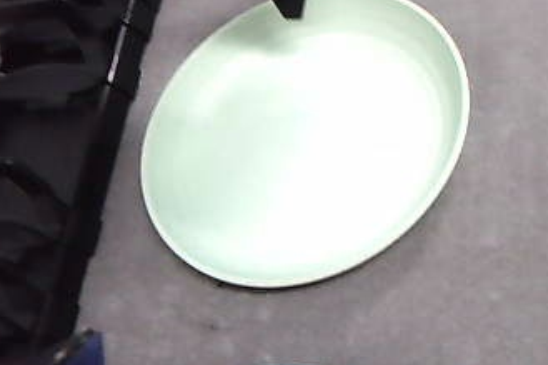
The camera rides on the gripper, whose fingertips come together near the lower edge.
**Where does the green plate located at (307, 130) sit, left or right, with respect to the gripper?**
Left

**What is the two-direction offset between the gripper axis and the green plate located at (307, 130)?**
Left: 0.031 m, down: 0.050 m

